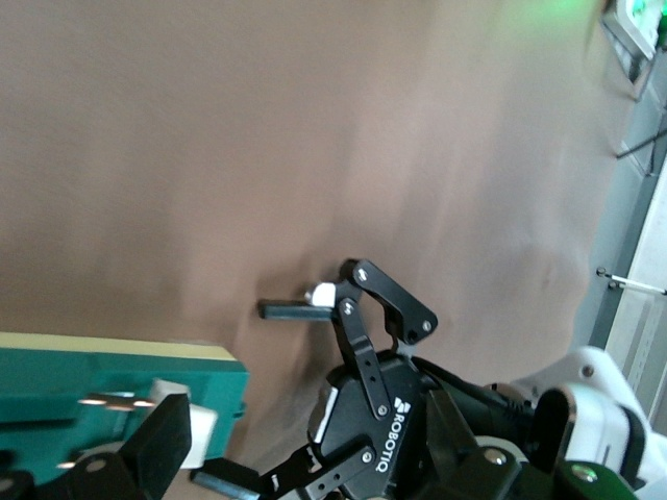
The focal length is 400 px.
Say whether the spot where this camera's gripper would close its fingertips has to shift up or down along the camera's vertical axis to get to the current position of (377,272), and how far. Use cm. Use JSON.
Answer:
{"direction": "up", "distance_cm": 4.8}

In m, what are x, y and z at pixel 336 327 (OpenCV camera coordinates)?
(0.000, 0.041, 0.220)

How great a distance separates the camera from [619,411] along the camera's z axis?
196 millimetres

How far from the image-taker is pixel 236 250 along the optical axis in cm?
20.4

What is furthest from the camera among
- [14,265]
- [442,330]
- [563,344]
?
[563,344]

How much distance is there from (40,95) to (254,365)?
0.16m

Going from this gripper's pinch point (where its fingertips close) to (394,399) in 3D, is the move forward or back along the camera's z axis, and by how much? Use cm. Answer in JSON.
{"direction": "forward", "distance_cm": 5.0}

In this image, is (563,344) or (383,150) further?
(563,344)

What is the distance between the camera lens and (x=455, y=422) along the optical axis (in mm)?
124

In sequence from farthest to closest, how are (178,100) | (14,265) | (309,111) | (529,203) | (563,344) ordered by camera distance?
(563,344), (529,203), (309,111), (178,100), (14,265)

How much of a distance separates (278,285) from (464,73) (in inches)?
8.08

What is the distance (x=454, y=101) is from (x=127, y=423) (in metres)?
0.28

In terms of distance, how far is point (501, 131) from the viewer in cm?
34.2

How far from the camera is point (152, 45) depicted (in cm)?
15.9

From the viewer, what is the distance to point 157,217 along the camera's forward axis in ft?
0.57

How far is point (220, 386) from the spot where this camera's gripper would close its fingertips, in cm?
4.4

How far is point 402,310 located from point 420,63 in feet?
0.52

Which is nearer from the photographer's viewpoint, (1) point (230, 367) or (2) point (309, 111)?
(1) point (230, 367)

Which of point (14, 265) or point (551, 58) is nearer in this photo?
point (14, 265)

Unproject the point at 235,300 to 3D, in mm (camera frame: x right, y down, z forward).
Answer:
(-52, 25, 210)

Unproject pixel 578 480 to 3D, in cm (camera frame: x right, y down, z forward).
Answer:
(5.6, 5.3, 9.2)

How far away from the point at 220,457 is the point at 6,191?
15.0 cm

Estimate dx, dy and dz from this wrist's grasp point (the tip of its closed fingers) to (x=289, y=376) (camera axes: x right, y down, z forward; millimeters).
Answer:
(-18, 17, 83)

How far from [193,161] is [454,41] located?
0.20m

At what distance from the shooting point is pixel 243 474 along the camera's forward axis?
203 mm

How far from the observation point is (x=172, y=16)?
0.528ft

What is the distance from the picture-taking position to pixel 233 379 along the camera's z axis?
18.4 cm
